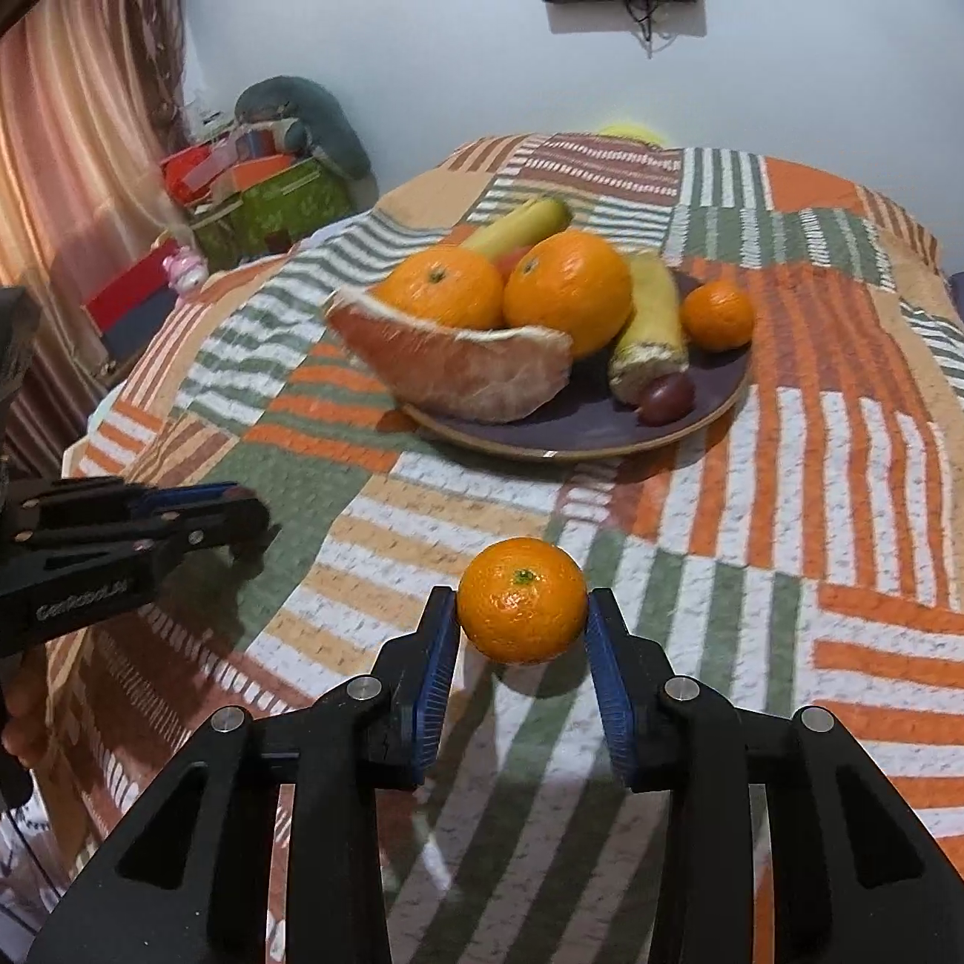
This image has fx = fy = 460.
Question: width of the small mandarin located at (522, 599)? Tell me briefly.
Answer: For the small mandarin located at (522, 599), the width is 3.2cm.

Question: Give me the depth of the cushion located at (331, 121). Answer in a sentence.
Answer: The z-distance from the camera to the cushion located at (331, 121) is 103.7cm.

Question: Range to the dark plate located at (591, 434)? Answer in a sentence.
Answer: The distance from the camera to the dark plate located at (591, 434) is 18.5cm.

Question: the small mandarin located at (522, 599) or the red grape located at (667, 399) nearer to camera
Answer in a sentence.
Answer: In the depth comparison of the small mandarin located at (522, 599) and the red grape located at (667, 399), the closer one is the small mandarin.

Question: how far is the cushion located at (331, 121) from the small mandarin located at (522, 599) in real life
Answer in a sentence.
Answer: The vector from the small mandarin located at (522, 599) to the cushion located at (331, 121) has a length of 165.9cm.

